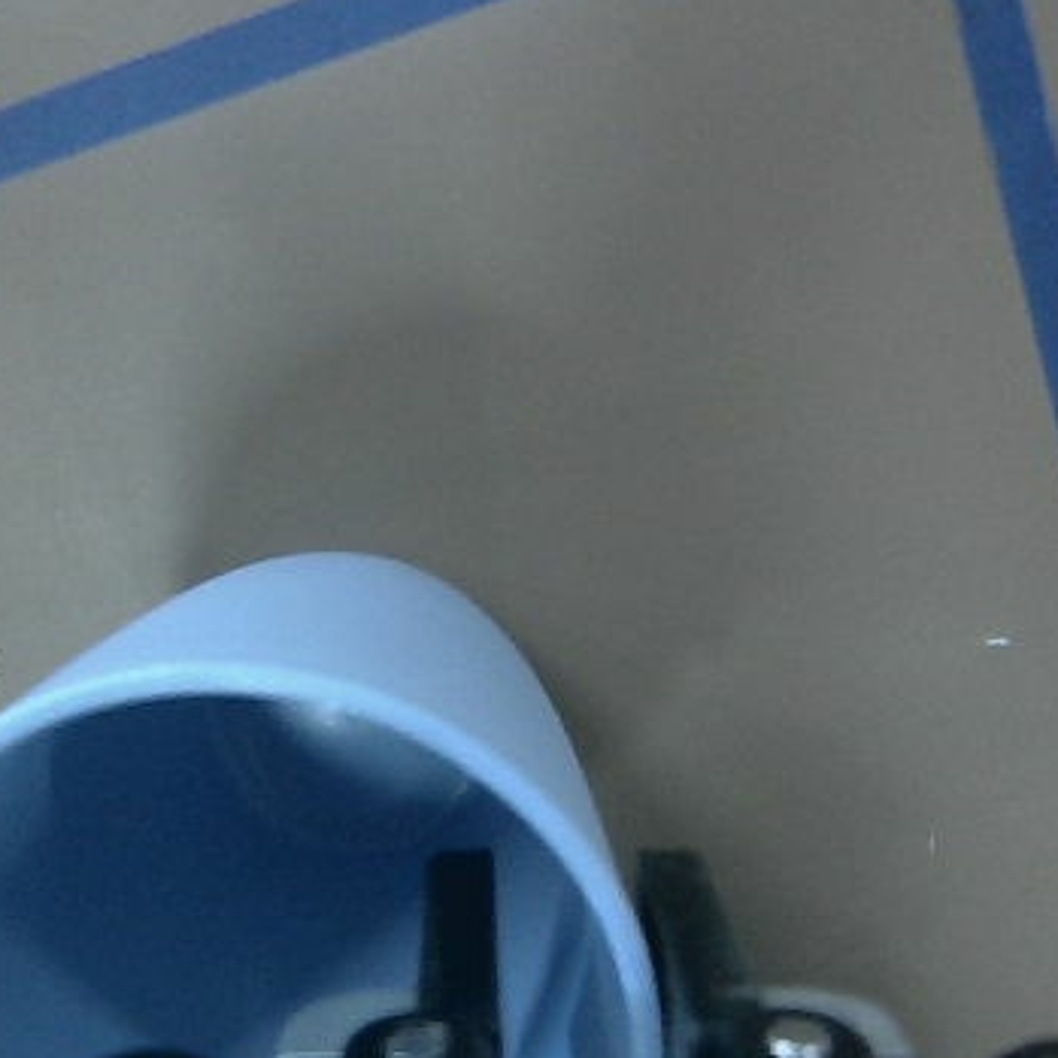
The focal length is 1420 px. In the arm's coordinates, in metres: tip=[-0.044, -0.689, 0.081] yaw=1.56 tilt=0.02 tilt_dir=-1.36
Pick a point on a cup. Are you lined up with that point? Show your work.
Cup: pixel (231, 874)
Where the gripper would land: (569, 939)
Gap right in the picture: about -0.051 m
Gap up in the picture: about -0.016 m (measured parallel to the ground, though from here the point appears above the landing spot)
Picture right, in the arm's axes = (cos(yaw), sin(yaw)) = (cos(1.56), sin(1.56)) = (0.011, 1.000)
Picture up, in the arm's axes = (-sin(yaw), cos(yaw)) = (-1.000, 0.011)
Move = gap right * picture right + gap up * picture up = -0.051 * (0.011, 1.000) + (-0.016) * (-1.000, 0.011) = (0.015, -0.051) m
New position = tip + move = (-0.044, -0.689) + (0.015, -0.051) = (-0.029, -0.740) m
Length of the move = sqrt(0.015^2 + (-0.051)^2) = 0.053 m
Lined up (within 0.02 m)? 0.053 >= 0.02, so no
